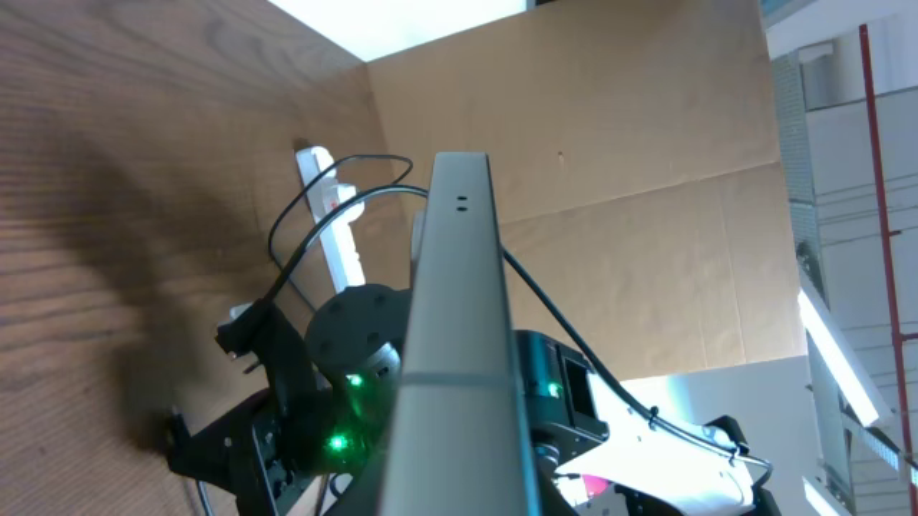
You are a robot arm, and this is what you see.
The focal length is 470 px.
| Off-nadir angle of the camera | 79° |
